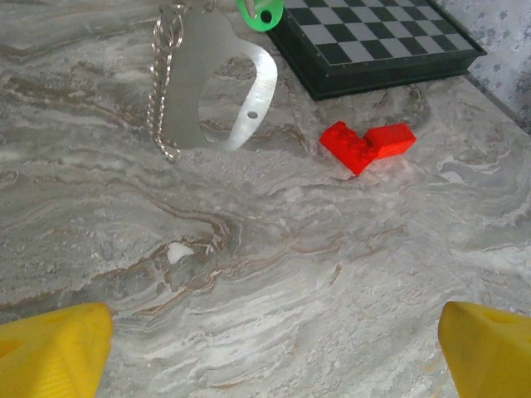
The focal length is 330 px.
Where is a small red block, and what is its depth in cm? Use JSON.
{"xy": [392, 140], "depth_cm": 38.6}
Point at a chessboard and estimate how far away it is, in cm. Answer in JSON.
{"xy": [345, 47], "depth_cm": 44.0}
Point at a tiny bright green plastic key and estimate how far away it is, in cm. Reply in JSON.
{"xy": [264, 20], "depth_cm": 16.6}
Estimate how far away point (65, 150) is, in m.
0.30
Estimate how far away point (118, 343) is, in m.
0.24
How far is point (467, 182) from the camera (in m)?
0.43
